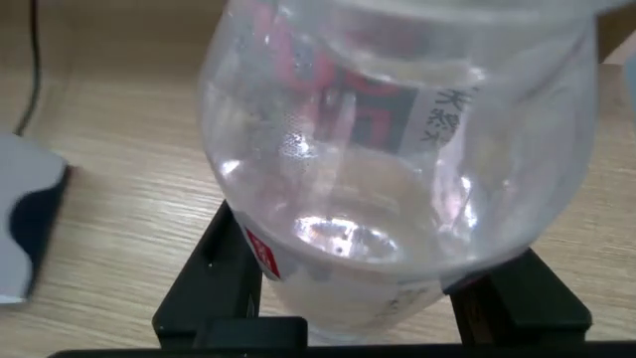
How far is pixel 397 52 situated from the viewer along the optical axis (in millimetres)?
249

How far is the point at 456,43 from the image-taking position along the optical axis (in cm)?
25.4
